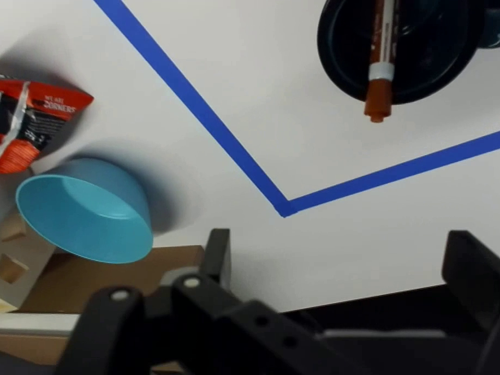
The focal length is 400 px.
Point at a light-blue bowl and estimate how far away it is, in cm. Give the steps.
Pixel: (81, 202)
Opposite edges: (19, 210), (148, 210)
Span in the image = 148 − 19 = 129 px
Actual span ≈ 17.3 cm
Distance = focal length × actual span ÷ span in the image = 400 × 17.3 ÷ 129 = 53.6 cm
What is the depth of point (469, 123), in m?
0.401
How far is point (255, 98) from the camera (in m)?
0.420
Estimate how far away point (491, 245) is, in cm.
52.8
